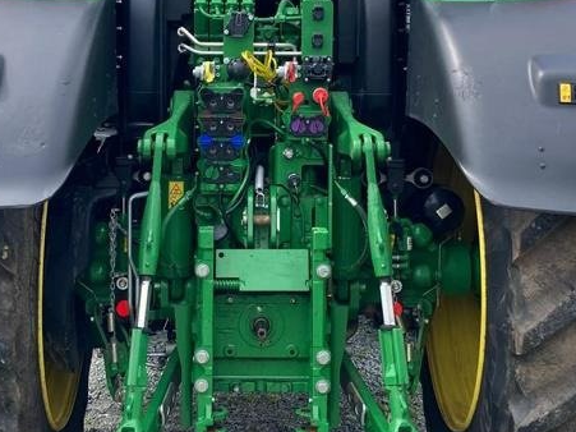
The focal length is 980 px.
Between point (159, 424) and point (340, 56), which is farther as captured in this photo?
point (340, 56)

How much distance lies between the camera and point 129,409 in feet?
7.11

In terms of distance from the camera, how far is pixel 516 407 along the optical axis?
2.19 m

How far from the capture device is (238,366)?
2408mm

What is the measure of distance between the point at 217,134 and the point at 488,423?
3.06ft

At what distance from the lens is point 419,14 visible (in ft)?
8.35

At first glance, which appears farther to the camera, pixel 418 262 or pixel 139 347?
pixel 418 262

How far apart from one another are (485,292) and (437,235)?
17.0 inches

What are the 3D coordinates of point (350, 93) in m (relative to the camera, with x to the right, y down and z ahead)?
(0.18, -0.36, 2.86)

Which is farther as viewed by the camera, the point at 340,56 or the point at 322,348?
the point at 340,56

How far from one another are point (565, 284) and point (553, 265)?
0.15 feet

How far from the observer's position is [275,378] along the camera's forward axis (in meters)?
2.40

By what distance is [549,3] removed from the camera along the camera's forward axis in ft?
7.69

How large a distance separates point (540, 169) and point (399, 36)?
916 mm

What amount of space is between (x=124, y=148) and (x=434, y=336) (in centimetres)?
106

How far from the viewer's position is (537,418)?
2.16 metres

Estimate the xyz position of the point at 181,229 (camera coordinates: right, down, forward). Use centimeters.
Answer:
(-27, 3, 250)

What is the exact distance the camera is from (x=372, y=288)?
102 inches

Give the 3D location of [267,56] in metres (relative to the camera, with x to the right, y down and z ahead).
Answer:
(-0.05, -0.42, 2.54)

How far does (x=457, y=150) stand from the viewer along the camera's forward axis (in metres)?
2.15

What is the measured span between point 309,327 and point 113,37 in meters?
0.92
